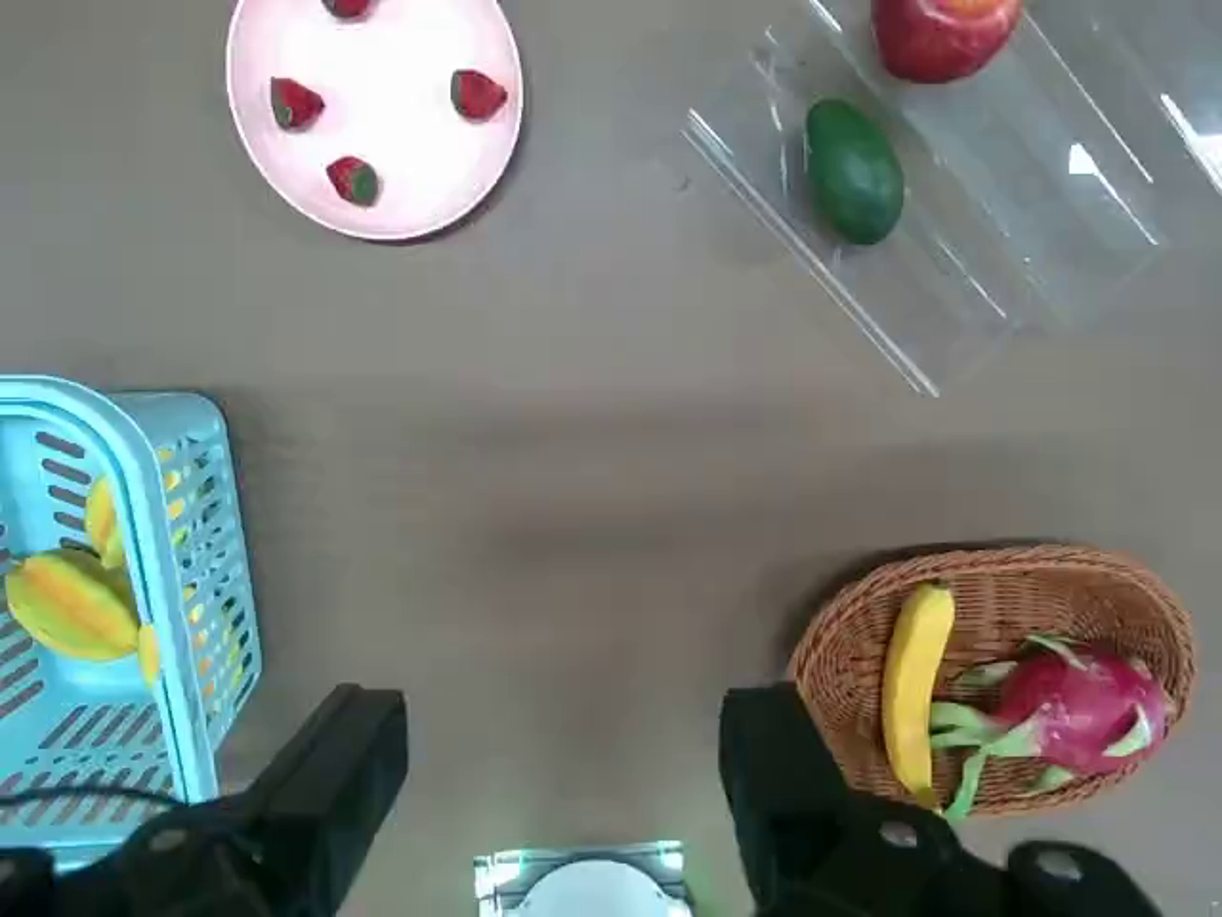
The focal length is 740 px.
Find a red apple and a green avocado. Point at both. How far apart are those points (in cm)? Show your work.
Red apple: at (930, 39), depth: about 38.8 cm
Green avocado: at (854, 176), depth: about 47.0 cm
Offset in the image plane: about 4.4 cm
Depth offset = 47.0 - 38.8 = 8.2 cm
Total distance = sqrt(offset in the image plane^2 + depth offset^2) = sqrt(4.4^2 + 8.2^2) = 9.3 cm
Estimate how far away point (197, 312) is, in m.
0.552
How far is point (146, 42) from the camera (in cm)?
50.4
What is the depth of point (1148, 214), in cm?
57.0
